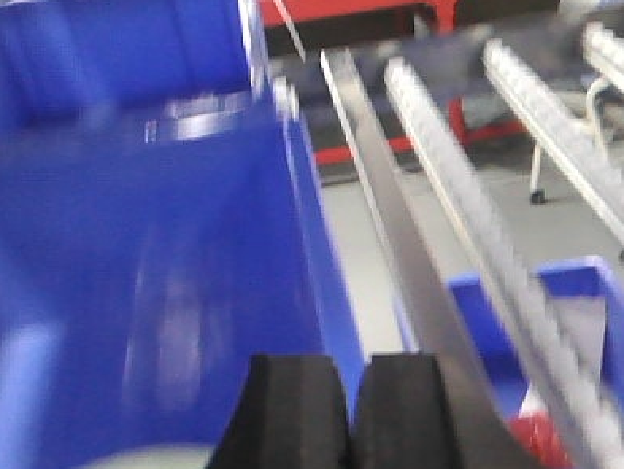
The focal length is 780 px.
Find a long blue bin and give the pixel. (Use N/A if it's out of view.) column 162, row 271
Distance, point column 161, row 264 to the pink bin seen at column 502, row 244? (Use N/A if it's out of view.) N/A
